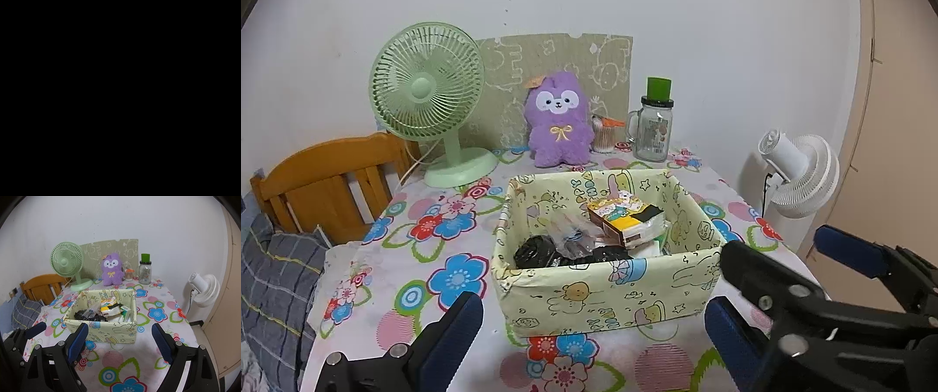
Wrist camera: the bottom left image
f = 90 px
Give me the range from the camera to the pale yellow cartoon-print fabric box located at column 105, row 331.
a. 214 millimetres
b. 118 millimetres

a

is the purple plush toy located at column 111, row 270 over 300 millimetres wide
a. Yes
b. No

b

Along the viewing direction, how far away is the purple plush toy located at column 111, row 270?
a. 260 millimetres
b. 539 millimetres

b

